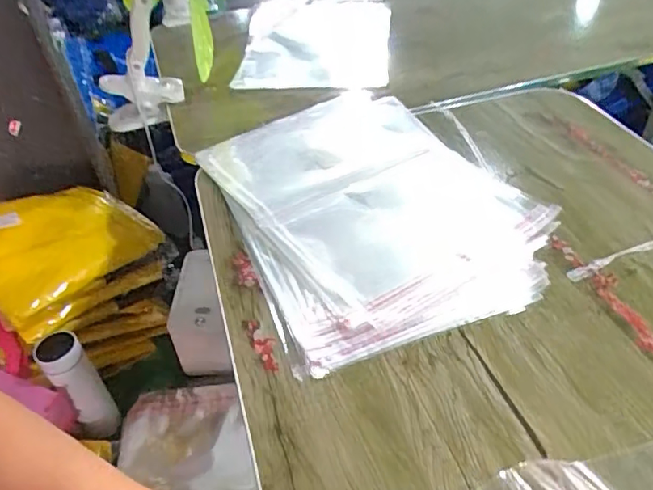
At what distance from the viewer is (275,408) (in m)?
0.465

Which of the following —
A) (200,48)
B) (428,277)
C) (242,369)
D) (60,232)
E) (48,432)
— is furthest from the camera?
(60,232)

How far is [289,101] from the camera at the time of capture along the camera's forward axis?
87.8cm

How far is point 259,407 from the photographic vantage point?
1.530ft

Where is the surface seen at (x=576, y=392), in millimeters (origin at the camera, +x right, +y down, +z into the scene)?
(214, 126, 465)

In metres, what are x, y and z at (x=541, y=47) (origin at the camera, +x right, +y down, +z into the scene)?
(0.425, -0.392, 1.077)

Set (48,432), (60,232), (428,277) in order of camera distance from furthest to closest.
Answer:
(60,232), (428,277), (48,432)

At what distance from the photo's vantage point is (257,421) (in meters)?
0.457

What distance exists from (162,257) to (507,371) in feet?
2.160

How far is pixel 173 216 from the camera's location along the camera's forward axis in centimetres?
125.1

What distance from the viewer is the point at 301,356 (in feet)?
1.644

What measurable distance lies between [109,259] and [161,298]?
0.590ft

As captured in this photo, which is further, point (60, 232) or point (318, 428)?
point (60, 232)

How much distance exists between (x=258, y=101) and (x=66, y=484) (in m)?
0.698

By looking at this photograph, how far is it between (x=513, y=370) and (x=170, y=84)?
0.690 meters

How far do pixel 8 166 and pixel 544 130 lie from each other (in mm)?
926

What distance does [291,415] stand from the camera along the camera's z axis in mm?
459

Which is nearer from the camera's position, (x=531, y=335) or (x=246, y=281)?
(x=531, y=335)

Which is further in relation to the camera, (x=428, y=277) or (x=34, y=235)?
(x=34, y=235)

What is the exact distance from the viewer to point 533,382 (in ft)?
1.557

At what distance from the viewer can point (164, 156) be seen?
110.3 centimetres

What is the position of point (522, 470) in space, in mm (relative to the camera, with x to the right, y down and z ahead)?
(141, 162, 391)

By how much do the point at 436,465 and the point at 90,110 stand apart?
37.31 inches
